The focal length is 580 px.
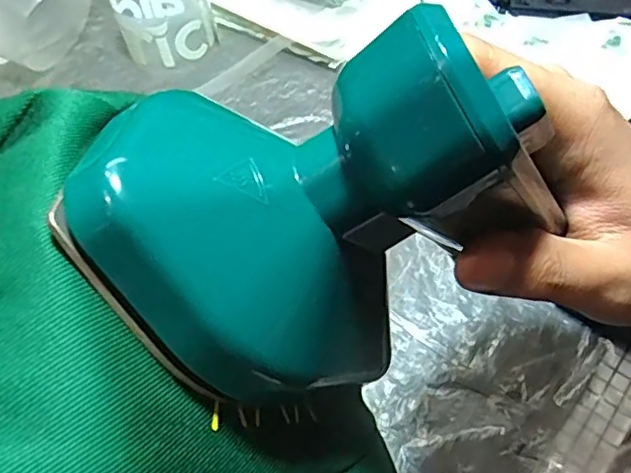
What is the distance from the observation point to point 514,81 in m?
0.124

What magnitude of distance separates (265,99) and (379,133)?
372mm

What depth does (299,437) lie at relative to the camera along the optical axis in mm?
146

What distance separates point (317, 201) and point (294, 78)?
0.376 meters

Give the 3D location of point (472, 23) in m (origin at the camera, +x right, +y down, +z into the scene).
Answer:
(0.141, -0.191, 0.495)

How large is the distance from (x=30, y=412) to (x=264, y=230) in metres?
0.049

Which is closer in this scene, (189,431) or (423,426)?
(189,431)

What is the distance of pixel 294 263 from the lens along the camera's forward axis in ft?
0.406

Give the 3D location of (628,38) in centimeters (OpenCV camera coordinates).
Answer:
(29.3, -18.6, 49.3)

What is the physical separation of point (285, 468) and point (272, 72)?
40.2 centimetres

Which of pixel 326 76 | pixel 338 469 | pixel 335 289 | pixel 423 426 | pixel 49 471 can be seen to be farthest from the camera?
pixel 326 76

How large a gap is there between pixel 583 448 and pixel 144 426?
248 mm

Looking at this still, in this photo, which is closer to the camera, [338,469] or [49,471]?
[49,471]

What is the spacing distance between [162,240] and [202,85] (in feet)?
1.311

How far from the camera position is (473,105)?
103 mm

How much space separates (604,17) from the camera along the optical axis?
0.499 m

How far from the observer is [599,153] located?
0.527ft

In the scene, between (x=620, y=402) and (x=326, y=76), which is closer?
(x=620, y=402)

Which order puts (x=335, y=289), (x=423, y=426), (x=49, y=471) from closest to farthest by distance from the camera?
1. (x=49, y=471)
2. (x=335, y=289)
3. (x=423, y=426)

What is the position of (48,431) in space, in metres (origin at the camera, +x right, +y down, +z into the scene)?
(-0.042, 0.032, 0.106)

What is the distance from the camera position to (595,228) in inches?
6.64

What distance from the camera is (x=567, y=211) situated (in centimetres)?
17.4

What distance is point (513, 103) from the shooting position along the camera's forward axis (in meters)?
0.124
